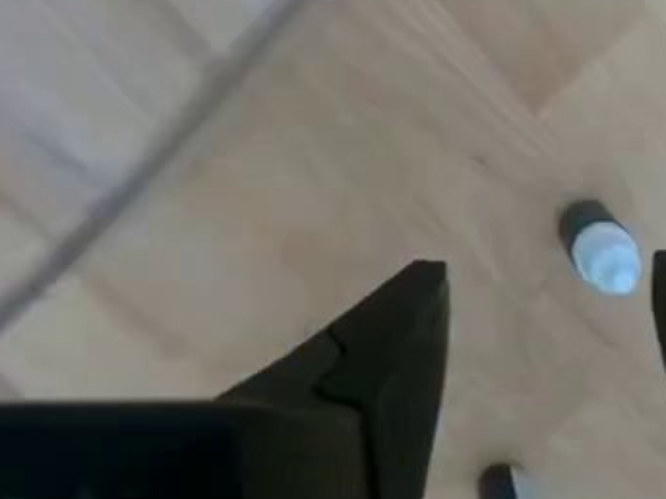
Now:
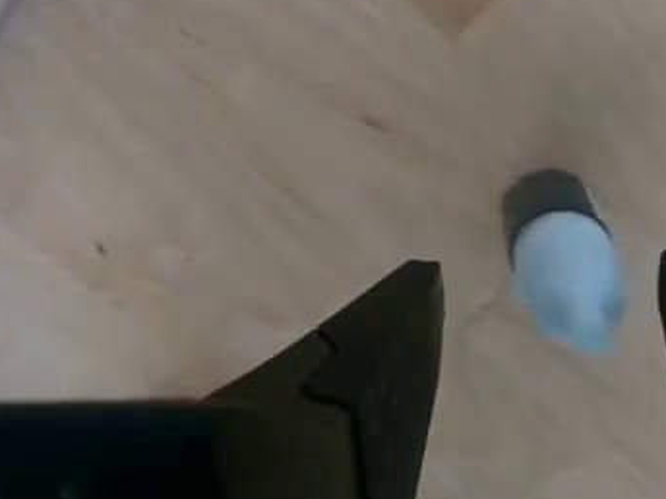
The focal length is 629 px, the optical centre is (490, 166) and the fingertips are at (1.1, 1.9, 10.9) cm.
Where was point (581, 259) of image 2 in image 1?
[613, 249]
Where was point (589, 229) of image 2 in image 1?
[617, 232]
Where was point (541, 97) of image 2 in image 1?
[587, 153]
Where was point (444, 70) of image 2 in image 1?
[529, 133]
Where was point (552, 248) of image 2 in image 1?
[595, 242]
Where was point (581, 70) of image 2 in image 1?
[613, 137]
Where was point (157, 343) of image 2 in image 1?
[310, 303]
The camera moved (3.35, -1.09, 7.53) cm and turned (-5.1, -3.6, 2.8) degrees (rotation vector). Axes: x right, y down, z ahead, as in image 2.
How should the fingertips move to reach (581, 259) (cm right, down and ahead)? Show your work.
Match in image 1: (613, 249)
Lens distortion: small
With the camera's turn undone = (613, 249) rotated by (5.1, 3.6, -2.8) degrees = (656, 186)
Disparity in x = 656 − 581 = 75 px
Pixels from centre = 656 − 490 = 166 px
Depth = (focal length × move right − pixels from centre × move ahead) ÷ disparity = (629 × 3.35 − 166 × 7.53) ÷ 75 = (2107.15 − 1249.98) ÷ 75 = 857.17 ÷ 75 = 11.4 cm
Right of the camera = (x − centre x) × depth ÷ focal length = (581 − 490) × 11.4 ÷ 629 = 1.6 cm
Down from the camera = (y − centre y) × depth ÷ focal length = (259 − 166) × 11.4 ÷ 629 = 1.7 cm
Offset = (right, down, depth) − fingertips = (1.6, 1.7, 11.4) − (1.1, 1.9, 10.9) = (0.5, -0.2, 0.5) cm
If I closed now, would that point be between the fingertips? maybe
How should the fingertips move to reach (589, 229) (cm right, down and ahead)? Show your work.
Match in image 1: (617, 232)
Lens distortion: small
With the camera's turn undone = (617, 232) rotated by (5.1, 3.6, -2.8) degrees = (660, 169)
Disparity in x = 660 − 589 = 71 px
Pixels from centre = 660 − 490 = 170 px
Depth = (focal length × move right − pixels from centre × move ahead) ÷ disparity = (629 × 3.35 − 170 × 7.53) ÷ 71 = (2107.15 − 1280.1) ÷ 71 = 827.05 ÷ 71 = 11.6 cm
Right of the camera = (x − centre x) × depth ÷ focal length = (589 − 490) × 11.6 ÷ 629 = 1.8 cm
Down from the camera = (y − centre y) × depth ÷ focal length = (229 − 166) × 11.6 ÷ 629 = 1.2 cm
Offset = (right, down, depth) − fingertips = (1.8, 1.2, 11.6) − (1.1, 1.9, 10.9) = (0.7, -0.7, 0.7) cm
If I closed now, would that point be between the fingertips? maybe
